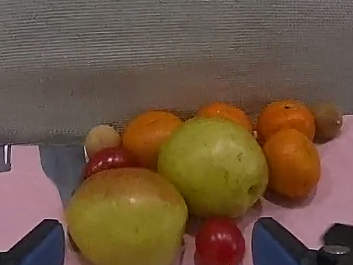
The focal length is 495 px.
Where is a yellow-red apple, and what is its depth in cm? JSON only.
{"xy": [126, 232], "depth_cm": 23.6}
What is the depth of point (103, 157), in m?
0.293
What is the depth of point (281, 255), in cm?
11.3
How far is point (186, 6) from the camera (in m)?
0.302
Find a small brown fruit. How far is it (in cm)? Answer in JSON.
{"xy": [326, 123], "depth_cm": 33.0}
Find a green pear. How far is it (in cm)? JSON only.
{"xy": [212, 166], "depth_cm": 26.4}
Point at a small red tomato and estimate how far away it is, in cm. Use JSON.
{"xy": [219, 245], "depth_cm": 25.0}
